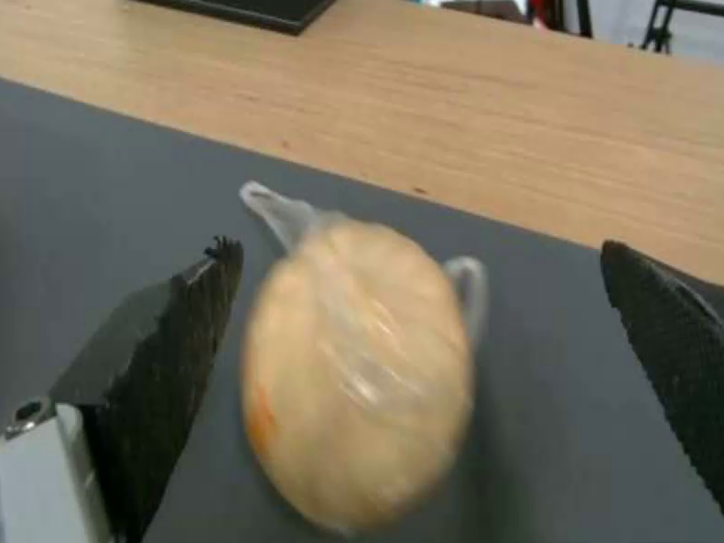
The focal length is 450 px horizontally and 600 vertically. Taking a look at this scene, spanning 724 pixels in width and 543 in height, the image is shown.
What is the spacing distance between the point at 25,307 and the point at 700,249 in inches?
12.76

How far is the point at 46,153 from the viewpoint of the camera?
26.9 cm

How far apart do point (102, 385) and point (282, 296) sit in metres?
0.060

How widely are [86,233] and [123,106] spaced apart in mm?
105

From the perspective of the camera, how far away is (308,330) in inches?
4.78

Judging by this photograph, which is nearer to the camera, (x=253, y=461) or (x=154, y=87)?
(x=253, y=461)

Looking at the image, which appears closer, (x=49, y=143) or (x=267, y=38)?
(x=49, y=143)

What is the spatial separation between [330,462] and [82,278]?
0.511 ft

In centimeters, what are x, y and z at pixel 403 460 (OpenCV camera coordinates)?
(1.1, 3.6, 11.4)

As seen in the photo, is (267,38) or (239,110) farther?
(267,38)

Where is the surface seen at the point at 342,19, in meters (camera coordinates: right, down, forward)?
(-0.017, -0.173, 0.403)

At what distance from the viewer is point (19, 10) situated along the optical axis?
40.2 cm

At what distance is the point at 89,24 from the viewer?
38.9 cm

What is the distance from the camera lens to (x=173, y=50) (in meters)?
0.359

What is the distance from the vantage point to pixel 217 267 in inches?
4.41

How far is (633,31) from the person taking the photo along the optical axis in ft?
7.356

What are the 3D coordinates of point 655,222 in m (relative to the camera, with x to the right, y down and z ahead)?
(0.163, -0.020, 0.233)

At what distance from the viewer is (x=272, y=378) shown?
12.3 centimetres

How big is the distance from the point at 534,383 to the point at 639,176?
0.501 feet

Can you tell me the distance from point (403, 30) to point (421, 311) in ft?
1.049

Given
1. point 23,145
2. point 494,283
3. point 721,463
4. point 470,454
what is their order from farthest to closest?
point 23,145 > point 494,283 > point 470,454 > point 721,463

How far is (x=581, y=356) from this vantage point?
0.182m

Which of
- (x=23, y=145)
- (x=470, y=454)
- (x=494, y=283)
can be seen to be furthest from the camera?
(x=23, y=145)
